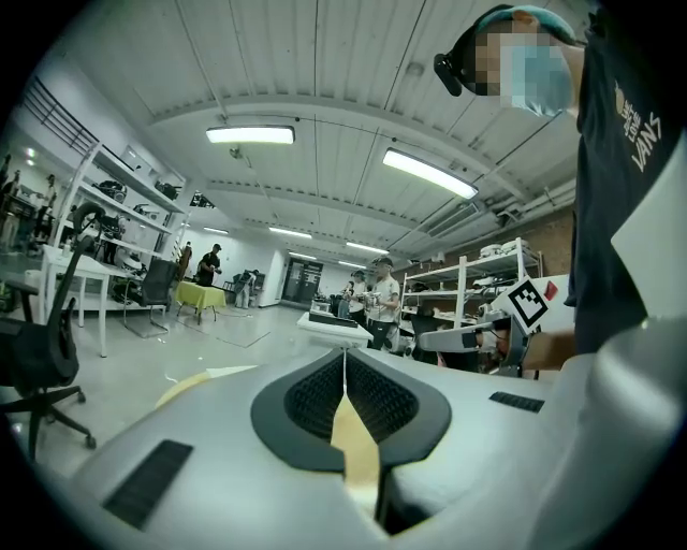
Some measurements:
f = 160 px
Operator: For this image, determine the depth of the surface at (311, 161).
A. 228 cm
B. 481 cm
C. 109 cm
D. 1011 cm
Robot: A
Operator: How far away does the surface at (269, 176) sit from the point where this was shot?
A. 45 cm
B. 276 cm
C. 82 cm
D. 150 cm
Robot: B
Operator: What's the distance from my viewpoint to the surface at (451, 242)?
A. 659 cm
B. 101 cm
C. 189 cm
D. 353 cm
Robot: D
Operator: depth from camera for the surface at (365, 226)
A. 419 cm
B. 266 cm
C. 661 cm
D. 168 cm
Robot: A
